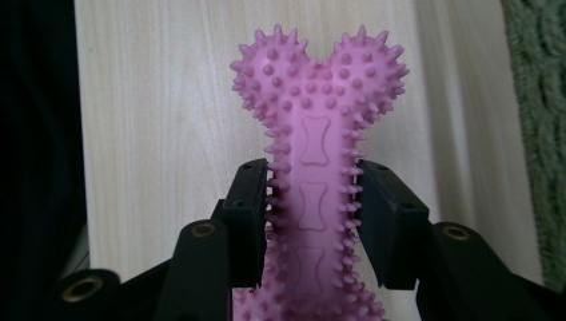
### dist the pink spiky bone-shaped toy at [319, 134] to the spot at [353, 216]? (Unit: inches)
1.0 in

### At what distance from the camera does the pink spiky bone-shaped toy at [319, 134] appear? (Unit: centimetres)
7.6 cm

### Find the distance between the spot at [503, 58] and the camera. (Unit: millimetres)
148 mm

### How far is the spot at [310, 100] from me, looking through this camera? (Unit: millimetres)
77 mm

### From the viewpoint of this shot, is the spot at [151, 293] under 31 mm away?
no

